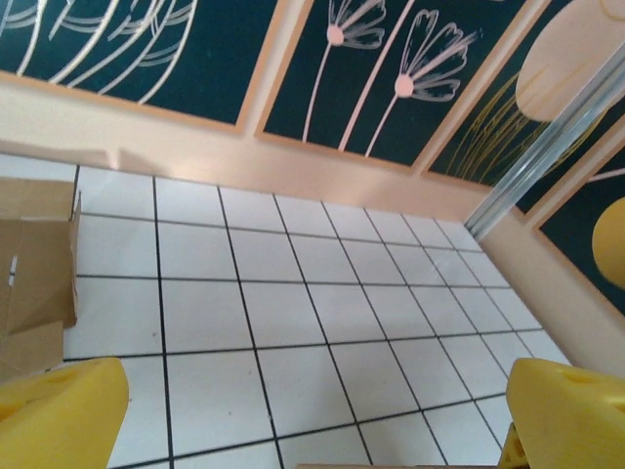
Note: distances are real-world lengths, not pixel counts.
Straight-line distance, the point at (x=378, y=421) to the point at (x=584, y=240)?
22 inches
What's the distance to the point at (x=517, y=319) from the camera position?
29 inches
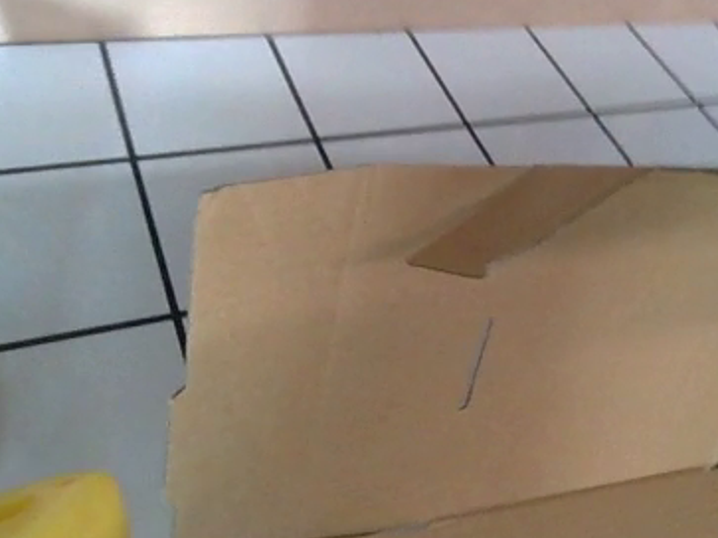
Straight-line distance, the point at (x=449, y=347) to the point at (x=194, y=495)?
4 inches
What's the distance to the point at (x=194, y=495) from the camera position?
10 inches
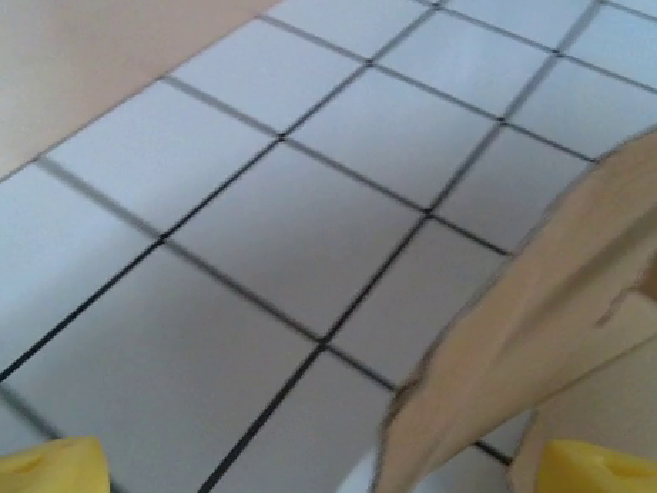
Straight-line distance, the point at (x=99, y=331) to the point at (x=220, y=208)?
4 inches
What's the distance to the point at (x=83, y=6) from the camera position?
12 inches
